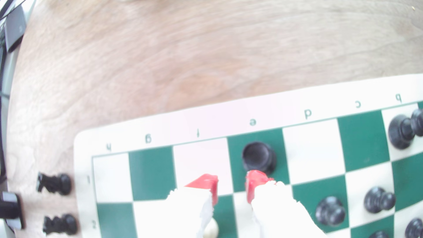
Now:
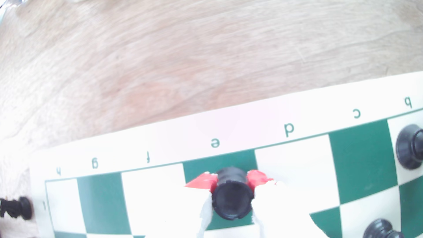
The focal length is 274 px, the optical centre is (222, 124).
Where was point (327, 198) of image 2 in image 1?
[336, 166]
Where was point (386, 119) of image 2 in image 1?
[380, 110]
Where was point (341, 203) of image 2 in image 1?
[346, 171]
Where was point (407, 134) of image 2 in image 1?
[396, 122]
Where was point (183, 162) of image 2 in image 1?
[227, 137]
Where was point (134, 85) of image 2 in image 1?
[186, 76]
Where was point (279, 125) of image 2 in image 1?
[300, 110]
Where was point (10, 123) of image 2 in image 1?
[50, 106]
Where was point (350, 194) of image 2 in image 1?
[352, 165]
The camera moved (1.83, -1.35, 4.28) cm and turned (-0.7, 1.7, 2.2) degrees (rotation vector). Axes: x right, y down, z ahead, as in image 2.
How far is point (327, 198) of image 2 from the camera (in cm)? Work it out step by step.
In image 1: (336, 166)
Lens distortion: too large to triangulate
Depth: about 12.0 cm
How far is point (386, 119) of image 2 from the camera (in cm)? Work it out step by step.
In image 1: (380, 110)
Lens distortion: too large to triangulate
Depth: about 12.1 cm
